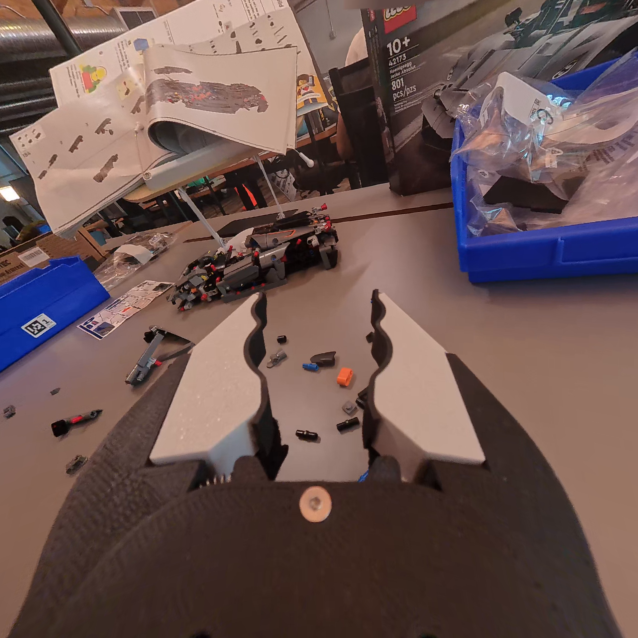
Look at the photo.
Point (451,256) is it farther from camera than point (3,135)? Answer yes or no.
No
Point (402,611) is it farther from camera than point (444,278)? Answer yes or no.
No
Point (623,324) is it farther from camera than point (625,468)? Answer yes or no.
Yes
